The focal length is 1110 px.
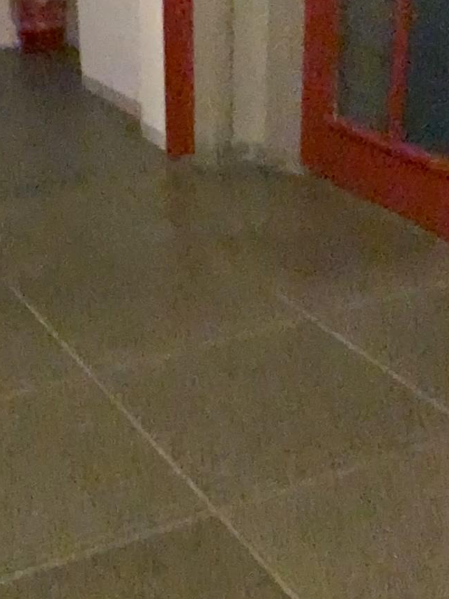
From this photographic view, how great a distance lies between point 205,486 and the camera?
2.40 meters

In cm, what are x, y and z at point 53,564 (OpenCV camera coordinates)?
(-34, 52, 215)

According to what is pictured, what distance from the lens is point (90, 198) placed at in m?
4.01

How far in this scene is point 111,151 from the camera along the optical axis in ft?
14.8

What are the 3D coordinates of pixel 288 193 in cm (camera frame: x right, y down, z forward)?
(23, -38, 408)

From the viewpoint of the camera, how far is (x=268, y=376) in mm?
2824

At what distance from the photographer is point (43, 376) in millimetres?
2827

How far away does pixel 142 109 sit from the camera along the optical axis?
179 inches

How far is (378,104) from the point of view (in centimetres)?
389

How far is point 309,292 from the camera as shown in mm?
3266

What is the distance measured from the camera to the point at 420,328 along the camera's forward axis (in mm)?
3044
